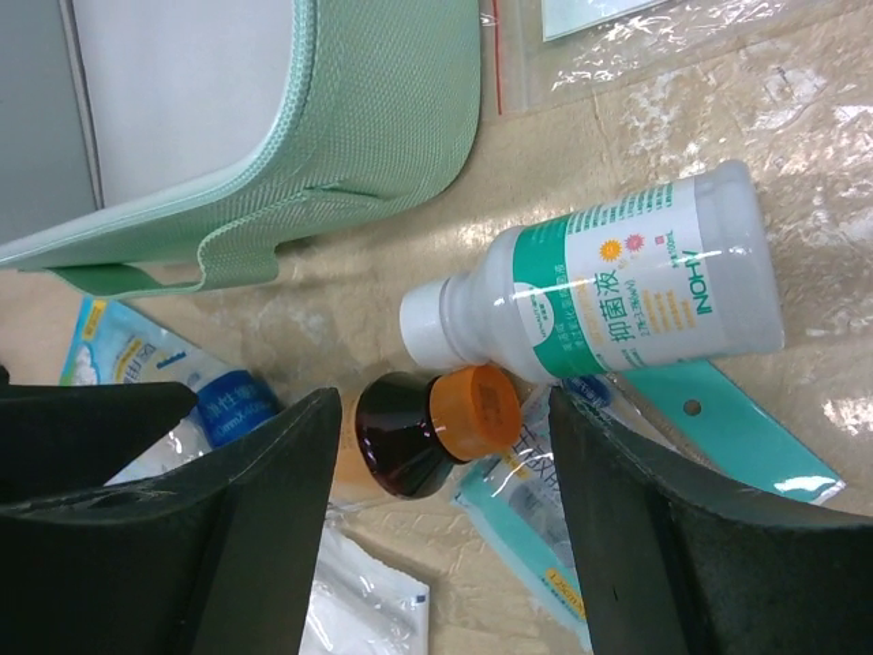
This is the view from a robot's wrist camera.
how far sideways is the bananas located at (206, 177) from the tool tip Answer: I don't see the bananas anywhere in the frame.
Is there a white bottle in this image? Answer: yes
